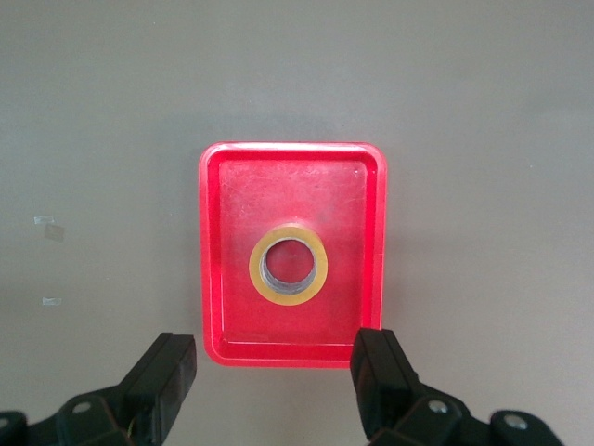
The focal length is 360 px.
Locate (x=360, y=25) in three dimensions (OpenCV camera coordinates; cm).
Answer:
(8.6, -28.1, 50.3)

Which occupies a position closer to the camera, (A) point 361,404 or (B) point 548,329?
(A) point 361,404

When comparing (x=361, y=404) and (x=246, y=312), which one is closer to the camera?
(x=361, y=404)

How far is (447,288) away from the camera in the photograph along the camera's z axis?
547 mm

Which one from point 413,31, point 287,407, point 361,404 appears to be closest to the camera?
point 361,404

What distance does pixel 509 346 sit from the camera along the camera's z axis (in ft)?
1.823

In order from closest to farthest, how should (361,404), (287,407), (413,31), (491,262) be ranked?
(361,404) < (413,31) < (491,262) < (287,407)

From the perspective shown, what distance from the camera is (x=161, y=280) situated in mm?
560

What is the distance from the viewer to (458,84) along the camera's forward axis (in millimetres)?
509

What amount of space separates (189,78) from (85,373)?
0.499 meters

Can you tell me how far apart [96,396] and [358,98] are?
49.2cm

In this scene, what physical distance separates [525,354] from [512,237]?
7.42 inches

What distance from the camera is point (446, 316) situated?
1.814ft

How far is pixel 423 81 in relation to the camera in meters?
0.510

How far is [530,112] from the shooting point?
1.675 feet

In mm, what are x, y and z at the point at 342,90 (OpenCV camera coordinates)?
(61, -192, 515)

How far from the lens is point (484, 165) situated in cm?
52.2

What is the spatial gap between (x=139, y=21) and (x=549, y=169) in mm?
632

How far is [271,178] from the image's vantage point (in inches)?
21.00

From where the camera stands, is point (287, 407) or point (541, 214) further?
point (287, 407)

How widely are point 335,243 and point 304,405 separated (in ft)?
0.886

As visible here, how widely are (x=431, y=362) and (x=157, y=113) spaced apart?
567 millimetres

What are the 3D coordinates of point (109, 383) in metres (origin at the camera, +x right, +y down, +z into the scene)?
(-0.313, 0.261, 0.585)
